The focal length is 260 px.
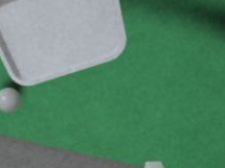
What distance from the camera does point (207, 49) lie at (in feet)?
1.553

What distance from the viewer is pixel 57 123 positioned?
488 mm

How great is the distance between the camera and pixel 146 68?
469 mm

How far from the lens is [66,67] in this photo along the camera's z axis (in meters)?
0.439
